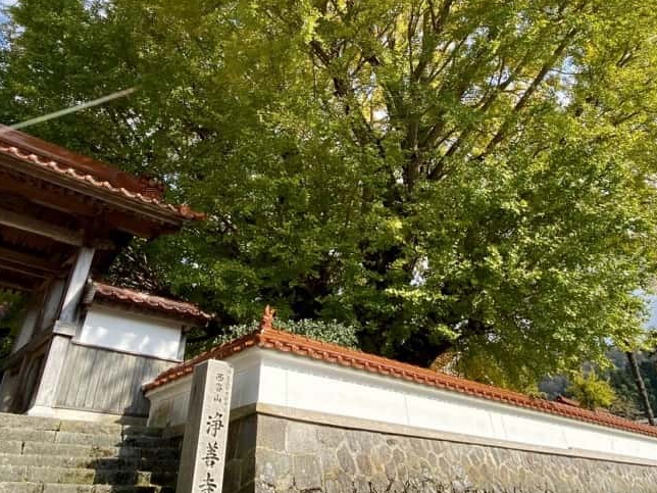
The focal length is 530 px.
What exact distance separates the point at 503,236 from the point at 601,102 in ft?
11.7

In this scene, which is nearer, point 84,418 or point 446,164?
point 84,418

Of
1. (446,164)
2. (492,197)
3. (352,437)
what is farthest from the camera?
(446,164)

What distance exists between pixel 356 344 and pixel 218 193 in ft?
12.5

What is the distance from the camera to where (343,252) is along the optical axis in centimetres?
939

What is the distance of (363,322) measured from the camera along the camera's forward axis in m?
9.83

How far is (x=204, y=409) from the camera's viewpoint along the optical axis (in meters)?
5.60

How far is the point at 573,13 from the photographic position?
9445 mm

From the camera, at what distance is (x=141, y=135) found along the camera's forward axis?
11.4 metres

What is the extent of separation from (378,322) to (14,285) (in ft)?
22.9

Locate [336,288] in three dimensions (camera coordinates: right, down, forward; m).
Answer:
(0.14, 0.71, 10.03)

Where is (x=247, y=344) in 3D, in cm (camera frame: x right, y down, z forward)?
(-93, 108, 627)

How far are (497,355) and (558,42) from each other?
19.6 feet

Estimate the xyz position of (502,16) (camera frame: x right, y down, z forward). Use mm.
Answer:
(3087, -4091, 8843)

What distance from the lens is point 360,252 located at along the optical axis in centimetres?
938

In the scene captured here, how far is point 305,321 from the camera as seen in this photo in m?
8.75

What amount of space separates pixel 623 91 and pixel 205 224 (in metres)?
8.46

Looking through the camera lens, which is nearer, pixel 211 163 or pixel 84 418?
pixel 84 418

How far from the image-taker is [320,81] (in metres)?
10.3

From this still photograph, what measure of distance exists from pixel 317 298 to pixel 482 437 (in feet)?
11.7

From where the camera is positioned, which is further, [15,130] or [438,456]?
[15,130]

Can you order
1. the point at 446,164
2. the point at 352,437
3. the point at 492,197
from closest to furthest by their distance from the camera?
the point at 352,437 → the point at 492,197 → the point at 446,164

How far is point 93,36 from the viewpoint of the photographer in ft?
35.4
